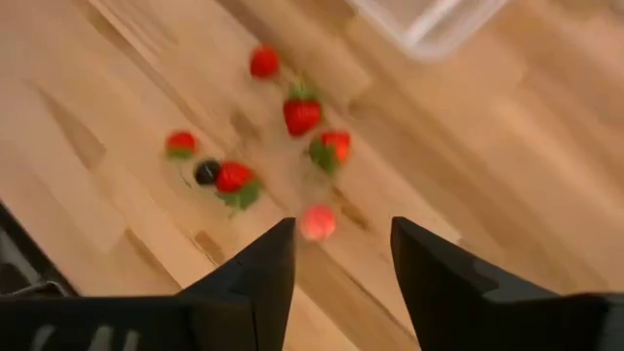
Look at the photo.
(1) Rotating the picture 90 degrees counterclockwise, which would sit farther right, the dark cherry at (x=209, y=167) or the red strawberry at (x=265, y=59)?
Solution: the dark cherry
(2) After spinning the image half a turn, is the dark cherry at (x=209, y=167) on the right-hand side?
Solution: yes
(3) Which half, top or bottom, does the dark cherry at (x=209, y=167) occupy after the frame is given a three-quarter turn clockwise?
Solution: bottom
